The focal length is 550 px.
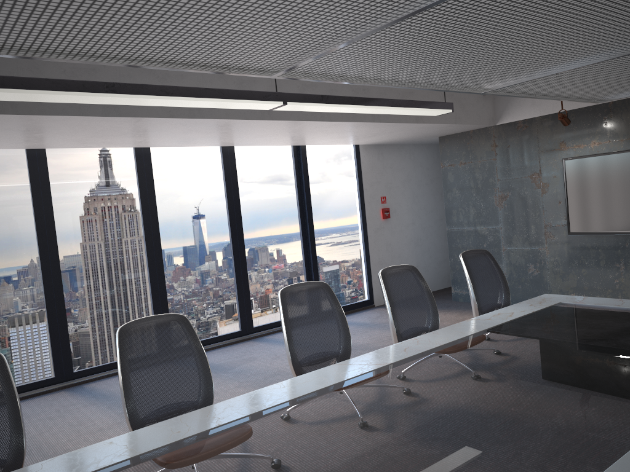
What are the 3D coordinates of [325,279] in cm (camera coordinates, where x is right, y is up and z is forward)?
(15, -65, 807)

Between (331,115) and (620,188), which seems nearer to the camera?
(331,115)

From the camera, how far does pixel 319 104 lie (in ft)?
14.0

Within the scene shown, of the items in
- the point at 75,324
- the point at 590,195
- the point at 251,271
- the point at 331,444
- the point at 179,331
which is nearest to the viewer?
the point at 331,444

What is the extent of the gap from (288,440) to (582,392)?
1300 millimetres

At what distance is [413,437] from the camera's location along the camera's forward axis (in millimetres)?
2100

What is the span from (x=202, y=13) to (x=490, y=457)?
1766 millimetres

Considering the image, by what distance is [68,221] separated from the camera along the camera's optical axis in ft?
19.6

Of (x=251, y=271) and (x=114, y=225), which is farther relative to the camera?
(x=251, y=271)

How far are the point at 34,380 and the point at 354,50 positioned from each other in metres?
5.17

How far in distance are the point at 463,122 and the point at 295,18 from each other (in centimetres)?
565

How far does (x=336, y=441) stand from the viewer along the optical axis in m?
2.13

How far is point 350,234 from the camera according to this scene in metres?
8.39

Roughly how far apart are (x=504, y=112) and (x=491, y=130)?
30cm

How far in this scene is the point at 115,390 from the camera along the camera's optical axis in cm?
558

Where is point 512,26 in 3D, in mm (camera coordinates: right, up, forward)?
(797, 846, 2204)

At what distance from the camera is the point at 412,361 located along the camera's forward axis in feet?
10.1

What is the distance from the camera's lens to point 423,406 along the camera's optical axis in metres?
2.40

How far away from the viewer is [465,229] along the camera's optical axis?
8.13m

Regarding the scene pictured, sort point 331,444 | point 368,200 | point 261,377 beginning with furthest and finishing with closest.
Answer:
point 368,200 → point 261,377 → point 331,444

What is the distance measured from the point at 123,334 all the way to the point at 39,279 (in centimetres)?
355

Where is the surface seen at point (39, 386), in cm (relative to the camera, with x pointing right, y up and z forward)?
(-291, -158, 574)

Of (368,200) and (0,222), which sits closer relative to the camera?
(0,222)
